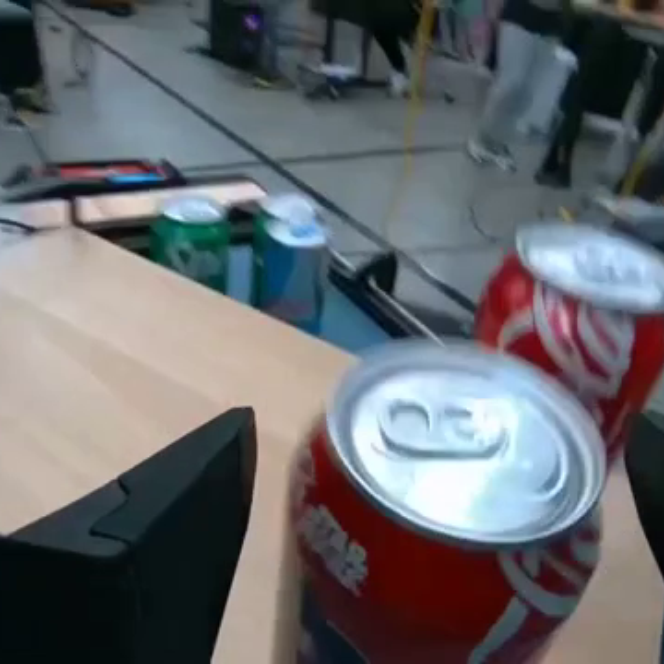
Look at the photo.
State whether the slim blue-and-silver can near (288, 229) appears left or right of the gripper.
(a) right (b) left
b

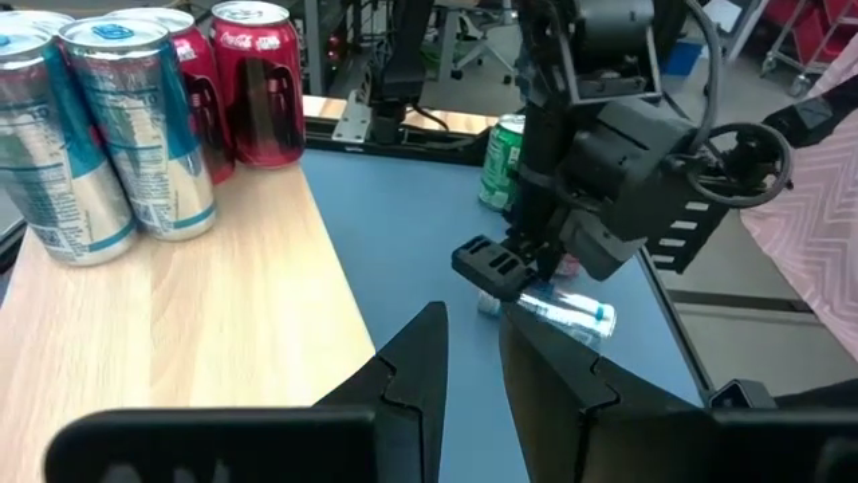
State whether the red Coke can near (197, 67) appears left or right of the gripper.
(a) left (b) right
a

